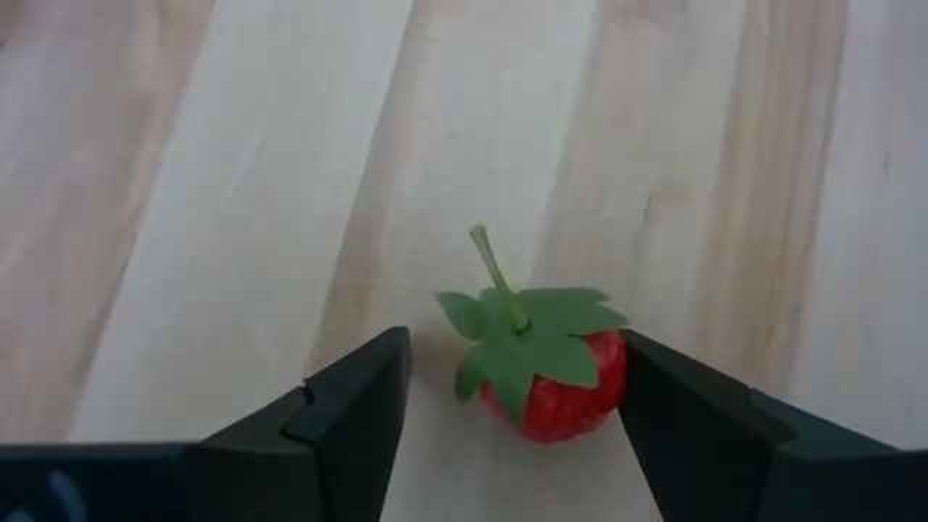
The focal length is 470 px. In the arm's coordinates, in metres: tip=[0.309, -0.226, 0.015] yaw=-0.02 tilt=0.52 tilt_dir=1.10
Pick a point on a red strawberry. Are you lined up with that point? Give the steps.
Red strawberry: pixel (554, 387)
Spot straight below the gripper: (511, 348)
Gap right in the image ~ 0.002 m
Gap up in the image ~ -0.007 m
Image right, in the arm's axes = (cos(yaw), sin(yaw)) = (cos(-0.02), sin(-0.02)) = (1.000, -0.020)
Image up, in the arm's axes = (-sin(yaw), cos(yaw)) = (0.020, 1.000)
Move = gap right * image right + gap up * image up = 0.002 * (1.000, -0.020) + (-0.007) * (0.020, 1.000) = (0.002, -0.007) m
New position = tip + move = (0.309, -0.226) + (0.002, -0.007) = (0.311, -0.233) m
Length of the move = sqrt(0.002**2 + (-0.007)**2) = 0.007 m
Lined up (within 0.02 m)? 0.007 < 0.02, so yes
